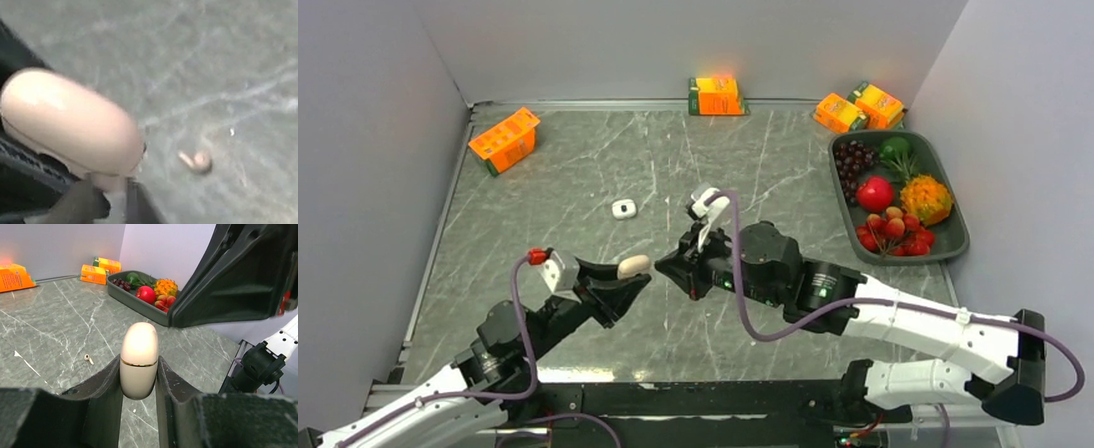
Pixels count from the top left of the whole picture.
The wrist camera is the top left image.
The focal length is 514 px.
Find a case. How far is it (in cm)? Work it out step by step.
Position in the image: (69, 122)
Edge pixels: (6, 80), (136, 170)
Size in the image = sqrt((136 - 6)**2 + (170 - 80)**2) = 158 px
True size ~ 5.4 cm
Depth = focal length * true size / size in the image = 514 * 5.4 / 158 = 17.6 cm
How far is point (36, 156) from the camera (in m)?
0.181
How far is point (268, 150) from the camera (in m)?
0.443
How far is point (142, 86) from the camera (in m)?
0.511
